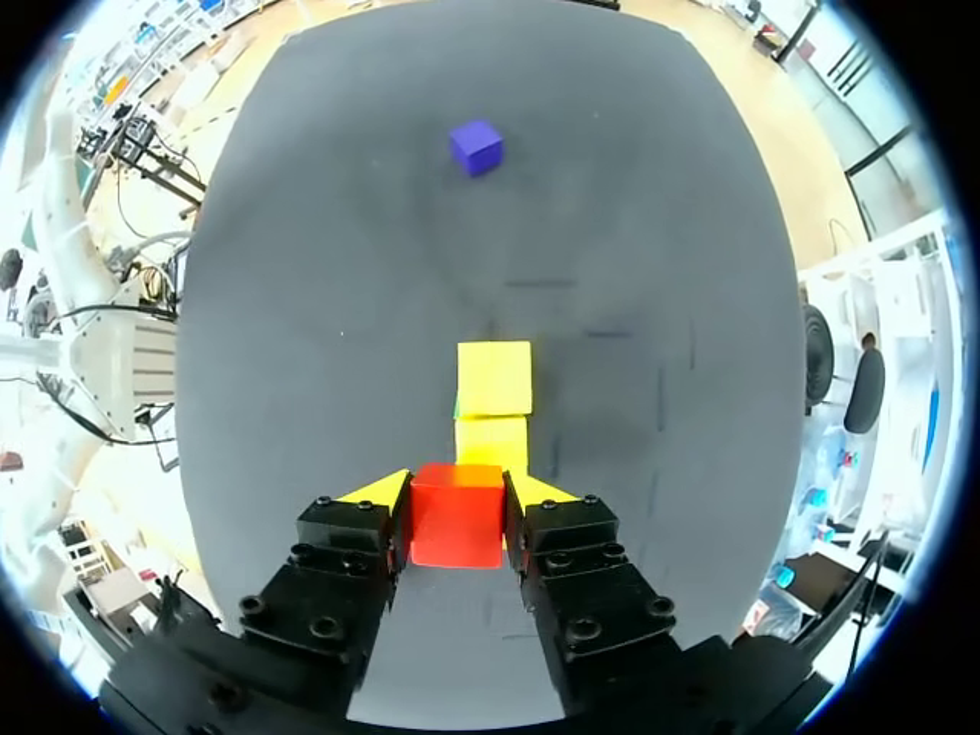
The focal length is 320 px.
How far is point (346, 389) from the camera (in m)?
0.227
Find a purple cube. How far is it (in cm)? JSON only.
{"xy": [478, 144], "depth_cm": 20.1}
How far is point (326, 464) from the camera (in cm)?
22.5
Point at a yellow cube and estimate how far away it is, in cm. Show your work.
Position in the image: (495, 368)
Endpoints: (495, 342), (495, 415)
Size in the image = 415 - 342 = 73 px
True size ≈ 3.0 cm
Depth = focal length × true size / size in the image = 320 × 3.0 / 73 = 13.2 cm
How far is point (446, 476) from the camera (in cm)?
10.0
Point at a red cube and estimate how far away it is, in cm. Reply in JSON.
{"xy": [457, 498], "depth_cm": 9.1}
